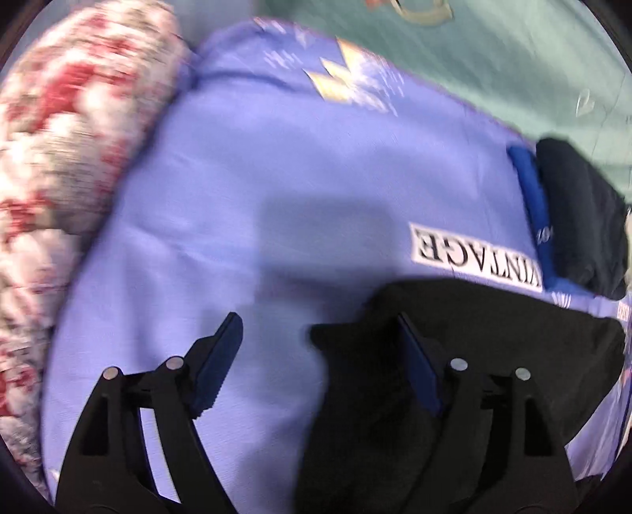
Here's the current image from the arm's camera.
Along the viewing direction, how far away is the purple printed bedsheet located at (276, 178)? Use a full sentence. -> The estimated depth of the purple printed bedsheet located at (276, 178) from the camera is 17.6cm.
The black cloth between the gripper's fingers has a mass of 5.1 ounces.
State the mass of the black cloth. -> The black cloth has a mass of 5.1 ounces.
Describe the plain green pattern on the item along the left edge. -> The item along the left edge isn't plain green; it has a red, pink and white floral pattern.
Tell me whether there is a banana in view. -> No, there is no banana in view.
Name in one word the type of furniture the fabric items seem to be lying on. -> Bed
